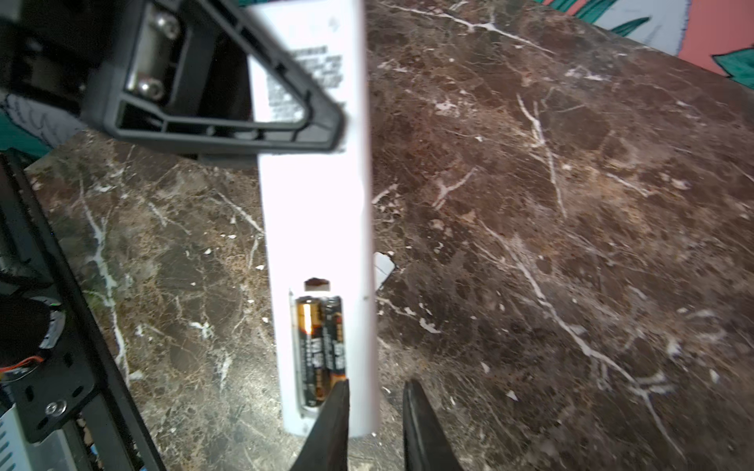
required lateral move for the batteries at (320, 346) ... left
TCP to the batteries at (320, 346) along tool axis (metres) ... 0.026
